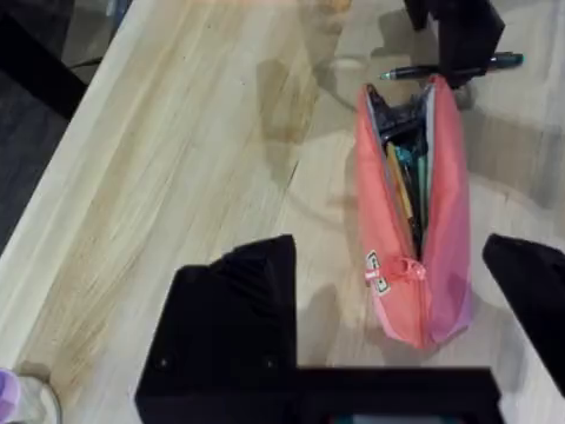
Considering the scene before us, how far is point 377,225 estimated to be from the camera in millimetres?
343

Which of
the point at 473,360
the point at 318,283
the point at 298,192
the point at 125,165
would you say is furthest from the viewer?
the point at 125,165

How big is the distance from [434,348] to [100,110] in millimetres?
485

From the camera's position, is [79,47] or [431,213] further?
[79,47]

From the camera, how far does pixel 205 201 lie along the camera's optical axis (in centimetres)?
47.6

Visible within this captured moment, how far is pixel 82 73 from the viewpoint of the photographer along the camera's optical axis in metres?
1.753

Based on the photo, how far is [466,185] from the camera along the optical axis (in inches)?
13.51

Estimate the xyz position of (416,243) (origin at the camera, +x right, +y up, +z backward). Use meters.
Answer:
(0.114, -0.027, -0.363)

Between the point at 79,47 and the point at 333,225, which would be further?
the point at 79,47

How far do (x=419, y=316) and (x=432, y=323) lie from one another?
13 mm

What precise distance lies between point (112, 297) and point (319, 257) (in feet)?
0.747

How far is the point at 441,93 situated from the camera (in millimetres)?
356

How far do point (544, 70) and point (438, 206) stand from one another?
0.230 meters

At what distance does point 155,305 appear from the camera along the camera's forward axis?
1.471ft

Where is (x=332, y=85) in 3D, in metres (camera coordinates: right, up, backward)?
(0.057, 0.144, -0.489)

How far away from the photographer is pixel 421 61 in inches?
18.54

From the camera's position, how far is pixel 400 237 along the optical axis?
32.8 cm

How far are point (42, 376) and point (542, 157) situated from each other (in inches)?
21.57

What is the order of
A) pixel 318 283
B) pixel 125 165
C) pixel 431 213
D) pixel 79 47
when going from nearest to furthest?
1. pixel 431 213
2. pixel 318 283
3. pixel 125 165
4. pixel 79 47

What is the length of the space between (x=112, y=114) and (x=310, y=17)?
0.278 m

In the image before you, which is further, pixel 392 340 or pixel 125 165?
pixel 125 165

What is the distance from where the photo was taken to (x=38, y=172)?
5.636 ft

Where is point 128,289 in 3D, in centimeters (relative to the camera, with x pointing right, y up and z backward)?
(-16.4, -8.3, -46.3)
